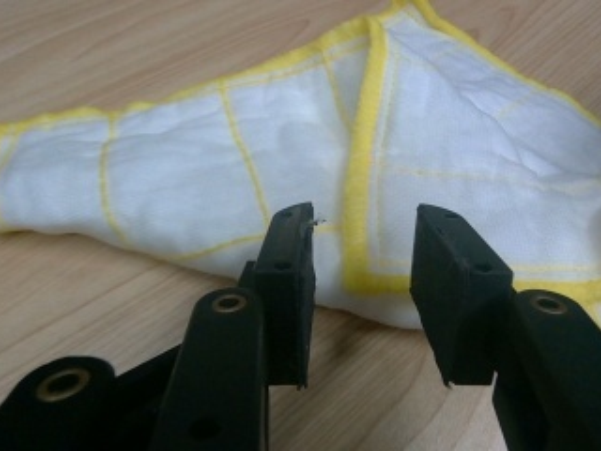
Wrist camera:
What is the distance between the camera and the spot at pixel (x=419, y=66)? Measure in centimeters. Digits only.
15.1
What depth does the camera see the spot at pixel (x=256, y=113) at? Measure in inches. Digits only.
6.5
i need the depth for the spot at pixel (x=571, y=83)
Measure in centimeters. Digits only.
19.4
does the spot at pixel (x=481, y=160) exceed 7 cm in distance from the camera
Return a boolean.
true
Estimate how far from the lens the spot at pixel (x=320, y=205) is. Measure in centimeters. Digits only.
13.1
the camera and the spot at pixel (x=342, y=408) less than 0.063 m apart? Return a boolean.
false
